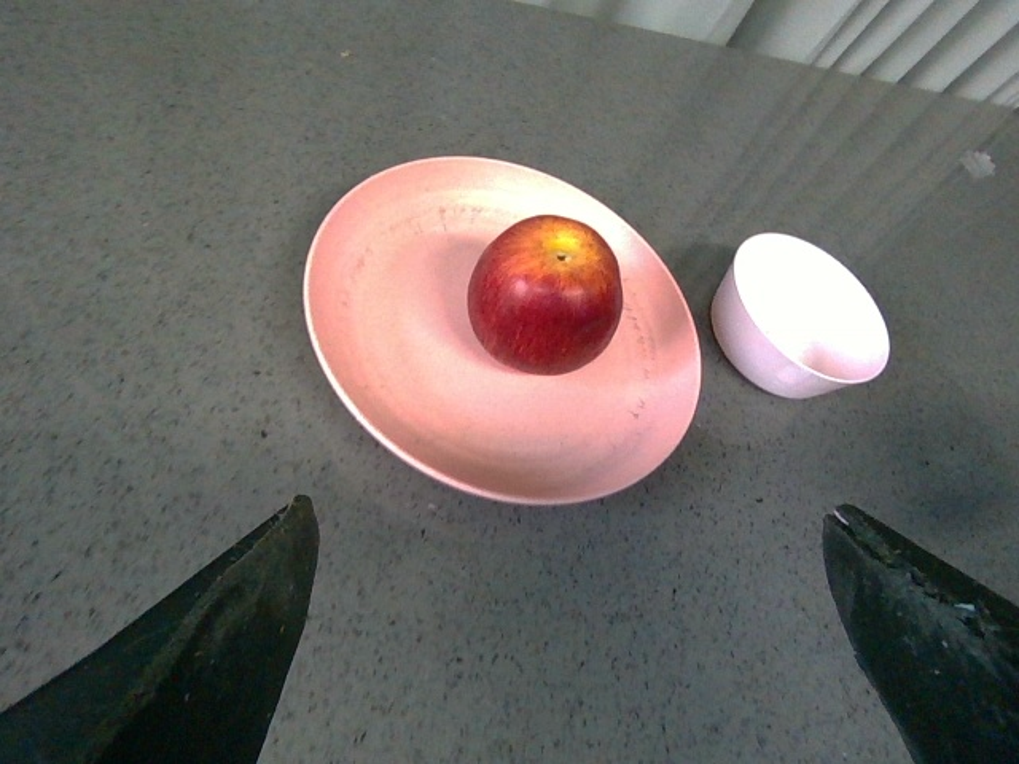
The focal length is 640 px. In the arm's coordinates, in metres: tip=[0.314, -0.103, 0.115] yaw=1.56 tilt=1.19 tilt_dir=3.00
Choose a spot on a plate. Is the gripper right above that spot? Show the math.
Plate: at (494, 430)
Spot straight below the gripper: (361, 719)
Gap right in the image ~ 0.046 m
Gap up in the image ~ 0.134 m
Image right, in the arm's axes = (cos(yaw), sin(yaw)) = (cos(1.56), sin(1.56)) = (0.011, 1.000)
Image up, in the arm's axes = (-sin(yaw), cos(yaw)) = (-1.000, 0.011)
Move = gap right * image right + gap up * image up = 0.046 * (0.011, 1.000) + 0.134 * (-1.000, 0.011) = (-0.133, 0.047) m
New position = tip + move = (0.314, -0.103) + (-0.133, 0.047) = (0.181, -0.056) m
Distance to move = sqrt((-0.133)**2 + 0.047**2) = 0.141 m
Lined up (within 0.02 m)? 0.141 >= 0.02, so no
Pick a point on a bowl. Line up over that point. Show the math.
Bowl: at (798, 322)
Spot straight below the gripper: (361, 719)
Gap right in the image ~ 0.263 m
Gap up in the image ~ 0.268 m
Image right, in the arm's axes = (cos(yaw), sin(yaw)) = (cos(1.56), sin(1.56)) = (0.011, 1.000)
Image up, in the arm's axes = (-sin(yaw), cos(yaw)) = (-1.000, 0.011)
Move = gap right * image right + gap up * image up = 0.263 * (0.011, 1.000) + 0.268 * (-1.000, 0.011) = (-0.265, 0.266) m
New position = tip + move = (0.314, -0.103) + (-0.265, 0.266) = (0.049, 0.163) m
Distance to move = sqrt((-0.265)**2 + 0.266**2) = 0.375 m
Lined up before moving (within 0.02 m)? 0.375 >= 0.02, so no
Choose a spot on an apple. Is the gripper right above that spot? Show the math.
Apple: at (546, 285)
Spot straight below the gripper: (361, 719)
Gap right in the image ~ 0.046 m
Gap up in the image ~ 0.176 m
Image right, in the arm's axes = (cos(yaw), sin(yaw)) = (cos(1.56), sin(1.56)) = (0.011, 1.000)
Image up, in the arm's axes = (-sin(yaw), cos(yaw)) = (-1.000, 0.011)
Move = gap right * image right + gap up * image up = 0.046 * (0.011, 1.000) + 0.176 * (-1.000, 0.011) = (-0.175, 0.048) m
New position = tip + move = (0.314, -0.103) + (-0.175, 0.048) = (0.139, -0.055) m
Distance to move = sqrt((-0.175)**2 + 0.048**2) = 0.181 m
Lined up (within 0.02 m)? 0.181 >= 0.02, so no
